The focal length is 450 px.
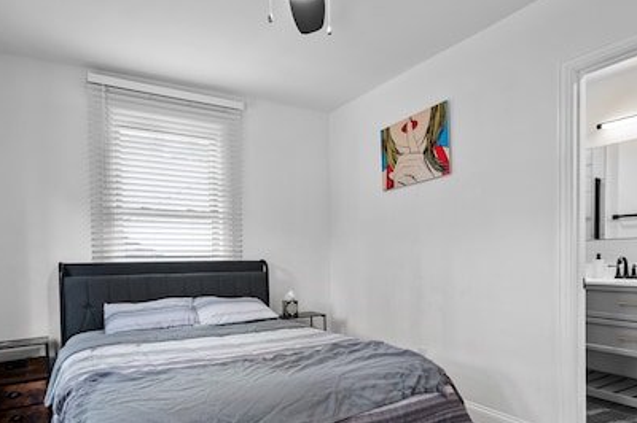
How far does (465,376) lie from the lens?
3.14 meters

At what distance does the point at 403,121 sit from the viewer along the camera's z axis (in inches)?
150

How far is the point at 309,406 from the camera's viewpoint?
168cm

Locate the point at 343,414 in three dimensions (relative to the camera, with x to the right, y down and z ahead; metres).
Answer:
(0.10, 0.82, 1.72)

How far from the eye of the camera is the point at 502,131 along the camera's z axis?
301 centimetres

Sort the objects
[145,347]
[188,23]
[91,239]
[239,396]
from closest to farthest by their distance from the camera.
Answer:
[239,396], [145,347], [188,23], [91,239]

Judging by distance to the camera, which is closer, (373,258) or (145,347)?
(145,347)

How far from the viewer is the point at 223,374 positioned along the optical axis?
1.90 metres

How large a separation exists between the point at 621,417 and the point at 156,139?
13.7 ft

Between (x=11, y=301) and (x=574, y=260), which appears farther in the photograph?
(x=11, y=301)

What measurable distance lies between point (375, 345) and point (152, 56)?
8.63ft

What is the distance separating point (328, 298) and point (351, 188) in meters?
1.17

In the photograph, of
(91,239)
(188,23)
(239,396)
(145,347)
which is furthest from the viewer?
(91,239)

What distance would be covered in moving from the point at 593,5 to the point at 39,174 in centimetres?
377

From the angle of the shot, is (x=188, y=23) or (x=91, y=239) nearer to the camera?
(x=188, y=23)

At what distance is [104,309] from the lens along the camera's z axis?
324 cm

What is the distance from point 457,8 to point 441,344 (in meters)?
2.30

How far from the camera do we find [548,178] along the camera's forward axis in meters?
2.71

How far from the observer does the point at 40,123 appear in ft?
11.2

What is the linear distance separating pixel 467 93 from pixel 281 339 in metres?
2.14

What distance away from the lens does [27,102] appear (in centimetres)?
339

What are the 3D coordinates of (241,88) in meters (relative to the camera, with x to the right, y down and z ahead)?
(-0.69, -1.08, 4.10)

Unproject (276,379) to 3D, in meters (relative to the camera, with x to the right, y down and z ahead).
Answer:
(-0.18, 0.71, 1.81)
